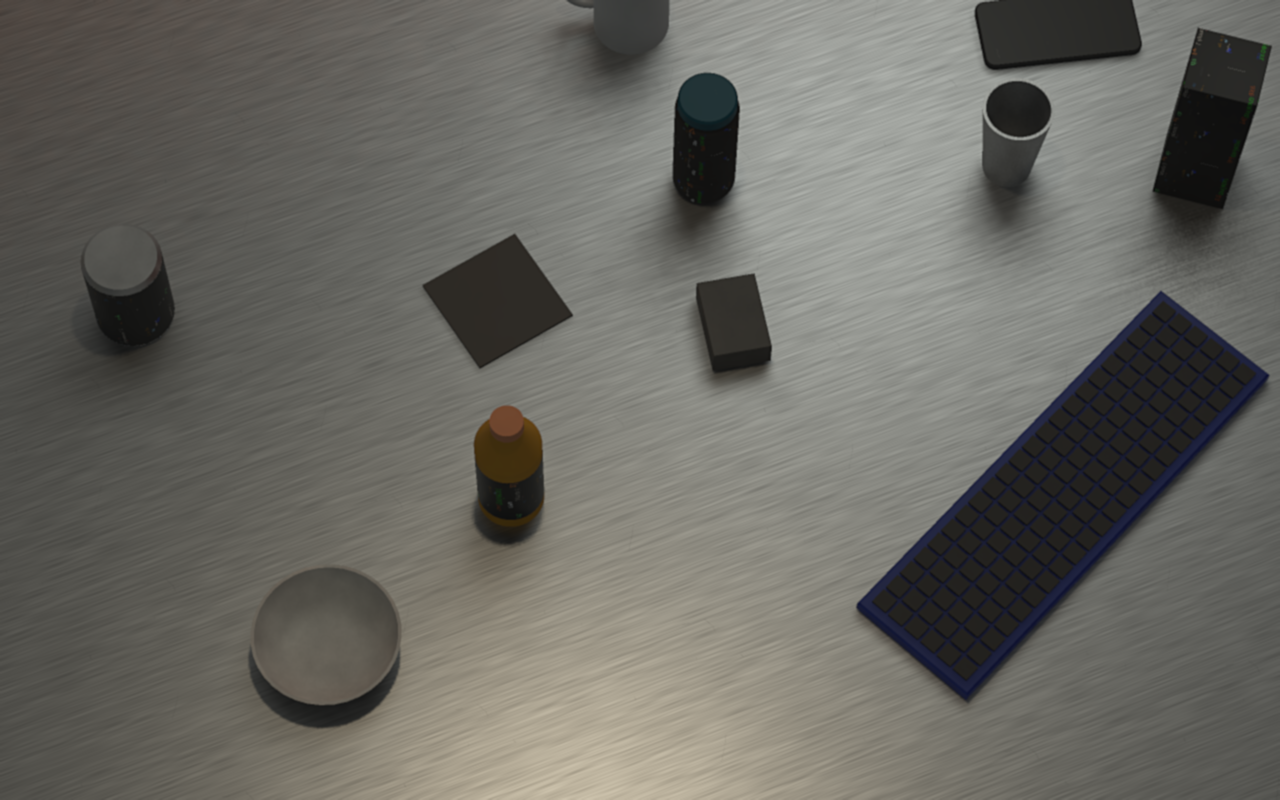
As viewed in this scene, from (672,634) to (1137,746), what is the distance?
424 mm

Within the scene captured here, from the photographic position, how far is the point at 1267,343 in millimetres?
3197

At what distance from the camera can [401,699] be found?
3.04 m

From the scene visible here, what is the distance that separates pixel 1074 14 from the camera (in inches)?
131.64

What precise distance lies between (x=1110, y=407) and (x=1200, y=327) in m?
0.12

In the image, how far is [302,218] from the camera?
3.25 m

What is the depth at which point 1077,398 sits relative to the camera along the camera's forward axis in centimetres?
315.2

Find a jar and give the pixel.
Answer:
(705, 138)

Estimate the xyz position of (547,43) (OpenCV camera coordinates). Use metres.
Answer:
(-0.090, -0.348, 3.334)

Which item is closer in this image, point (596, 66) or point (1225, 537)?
point (1225, 537)

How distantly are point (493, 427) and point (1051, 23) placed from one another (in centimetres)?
75.3

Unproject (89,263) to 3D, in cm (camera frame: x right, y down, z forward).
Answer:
(-50.0, -12.4, 309.9)

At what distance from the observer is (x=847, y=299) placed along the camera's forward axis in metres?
3.21

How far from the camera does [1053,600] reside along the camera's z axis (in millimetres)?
3067

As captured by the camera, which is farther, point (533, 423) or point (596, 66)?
point (596, 66)

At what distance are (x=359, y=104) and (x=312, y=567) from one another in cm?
50.3

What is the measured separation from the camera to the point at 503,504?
306.6 cm
